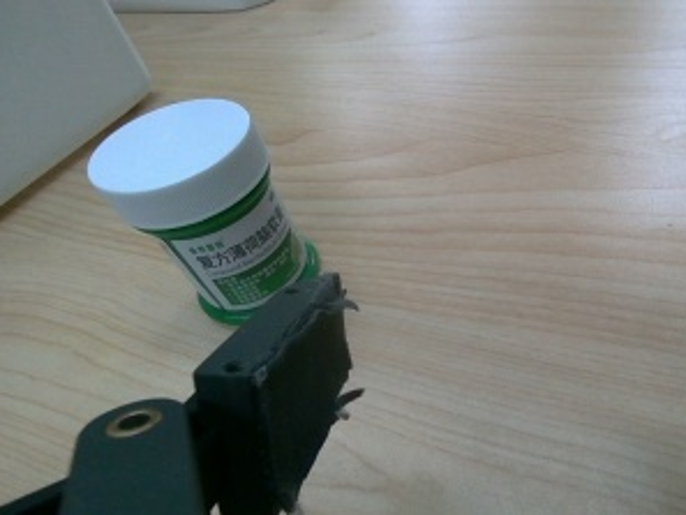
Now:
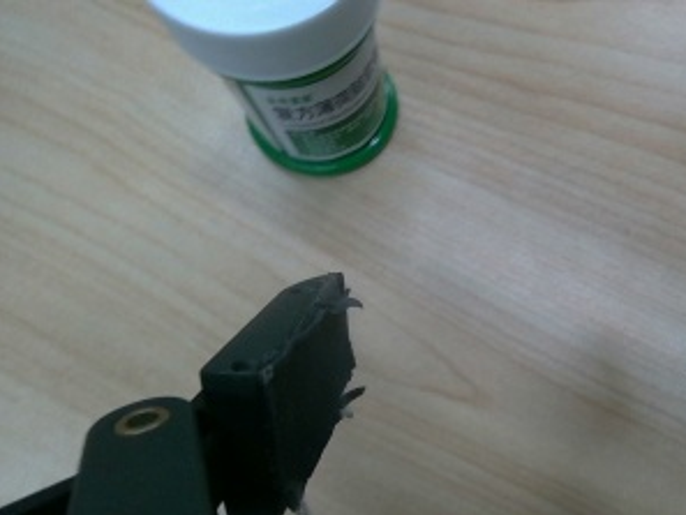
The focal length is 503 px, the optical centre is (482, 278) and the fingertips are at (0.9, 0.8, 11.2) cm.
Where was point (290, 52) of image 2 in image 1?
[199, 194]
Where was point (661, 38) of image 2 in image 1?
[527, 177]
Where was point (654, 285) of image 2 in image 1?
[553, 351]
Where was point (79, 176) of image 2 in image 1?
[59, 363]
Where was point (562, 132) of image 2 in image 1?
[454, 254]
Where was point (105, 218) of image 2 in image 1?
[70, 390]
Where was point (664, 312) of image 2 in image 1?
[565, 373]
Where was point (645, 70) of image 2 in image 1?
[518, 200]
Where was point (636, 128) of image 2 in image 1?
[516, 238]
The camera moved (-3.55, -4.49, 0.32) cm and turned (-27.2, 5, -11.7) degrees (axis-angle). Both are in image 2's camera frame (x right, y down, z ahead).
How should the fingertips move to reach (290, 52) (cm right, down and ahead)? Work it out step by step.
Match in image 1: (199, 194)
Lens distortion: small
With the camera's turn undone = (199, 194) rotated by (27.2, -5, 11.7) degrees = (108, -203)
Disparity in y = -203 - 52 = -255 px
Pixels from centre = -203 - 278 = -481 px
Depth = (focal length * move down - pixels from centre * move ahead) / disparity = (503 * (-4.49) - (-481) * 0.32) / (-255) = (-2258.47 - (-153.92)) / (-255) = -2104.55 / (-255) = 8.3 cm
Right of the camera = (x - centre x) * depth / focal length = (290 - 482) * 8.3 / 503 = -3.2 cm
Down from the camera = (y - centre y) * depth / focal length = (52 - 278) * 8.3 / 503 = -3.7 cm
Offset = (right, down, depth) - fingertips = (-3.2, -3.7, 8.3) - (0.9, 0.8, 11.2) = (-4.1, -4.5, -2.9) cm
Between the fingers? no
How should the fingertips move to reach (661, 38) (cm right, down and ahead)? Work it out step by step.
Match in image 1: (527, 177)
Lens distortion: small
With the camera's turn undone = (527, 177) rotated by (27.2, -5, 11.7) degrees = (541, -108)
Disparity in y = -108 - 38 = -146 px
Pixels from centre = -108 - 278 = -386 px
Depth = (focal length * move down - pixels from centre * move ahead) / disparity = (503 * (-4.49) - (-386) * 0.32) / (-146) = (-2258.47 - (-123.52)) / (-146) = -2134.95 / (-146) = 14.6 cm
Right of the camera = (x - centre x) * depth / focal length = (661 - 482) * 14.6 / 503 = 5.2 cm
Down from the camera = (y - centre y) * depth / focal length = (38 - 278) * 14.6 / 503 = -7.0 cm
Offset = (right, down, depth) - fingertips = (5.2, -7.0, 14.6) - (0.9, 0.8, 11.2) = (4.3, -7.8, 3.4) cm
Between the fingers? no
